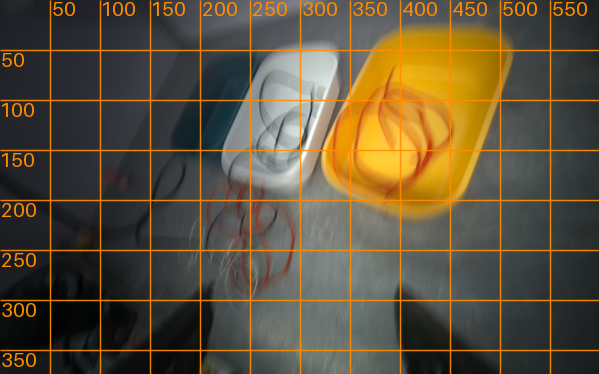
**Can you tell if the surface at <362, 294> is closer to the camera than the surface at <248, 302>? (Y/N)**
Y.

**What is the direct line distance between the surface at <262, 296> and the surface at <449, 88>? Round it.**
Approx. 40cm.

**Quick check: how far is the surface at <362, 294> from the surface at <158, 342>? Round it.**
Approx. 25cm.

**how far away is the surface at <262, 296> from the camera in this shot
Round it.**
Approx. 31cm.

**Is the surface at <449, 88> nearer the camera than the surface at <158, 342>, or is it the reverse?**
The surface at <158, 342>.

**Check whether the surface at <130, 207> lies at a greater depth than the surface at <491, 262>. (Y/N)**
Y.

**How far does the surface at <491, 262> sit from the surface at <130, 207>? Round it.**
Approx. 70cm.

